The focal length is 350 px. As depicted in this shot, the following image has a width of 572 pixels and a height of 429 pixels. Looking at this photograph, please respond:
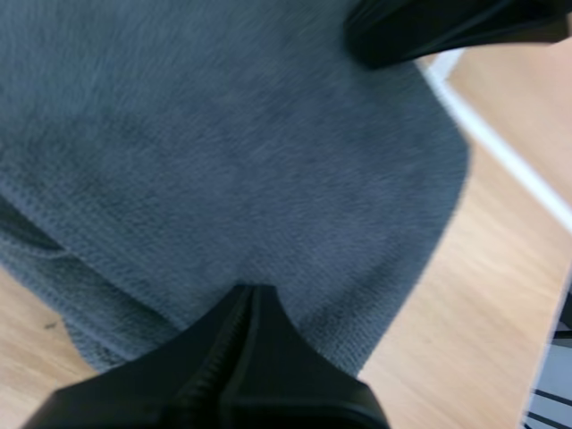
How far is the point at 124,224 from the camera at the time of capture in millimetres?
107

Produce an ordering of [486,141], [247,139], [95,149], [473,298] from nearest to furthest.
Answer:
[95,149] < [247,139] < [473,298] < [486,141]

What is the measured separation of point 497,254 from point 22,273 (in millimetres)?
216

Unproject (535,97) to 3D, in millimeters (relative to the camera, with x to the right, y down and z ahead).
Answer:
(161, -76, 227)

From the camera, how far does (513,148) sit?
211mm

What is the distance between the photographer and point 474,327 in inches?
7.07

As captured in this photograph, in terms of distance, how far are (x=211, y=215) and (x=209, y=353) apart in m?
0.06

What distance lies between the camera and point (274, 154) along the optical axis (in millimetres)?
140

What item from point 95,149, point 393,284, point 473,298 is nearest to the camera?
point 95,149

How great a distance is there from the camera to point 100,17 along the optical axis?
0.11m

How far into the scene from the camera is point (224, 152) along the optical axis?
12.8 centimetres

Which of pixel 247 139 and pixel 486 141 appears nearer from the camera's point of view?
pixel 247 139

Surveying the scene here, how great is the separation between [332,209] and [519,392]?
5.86 inches

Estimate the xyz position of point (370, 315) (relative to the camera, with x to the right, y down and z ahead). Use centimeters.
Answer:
(3.3, 4.4, 14.6)

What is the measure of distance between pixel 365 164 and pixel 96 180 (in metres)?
0.11

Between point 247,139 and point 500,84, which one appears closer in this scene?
point 247,139

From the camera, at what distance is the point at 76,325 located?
0.358 feet

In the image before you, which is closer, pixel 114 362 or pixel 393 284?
pixel 114 362

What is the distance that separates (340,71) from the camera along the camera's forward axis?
158 millimetres

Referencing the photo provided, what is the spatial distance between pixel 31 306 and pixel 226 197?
0.07 metres

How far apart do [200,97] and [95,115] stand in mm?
36

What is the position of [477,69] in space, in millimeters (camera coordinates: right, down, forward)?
(113, -88, 210)

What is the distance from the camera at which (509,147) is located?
0.689 feet
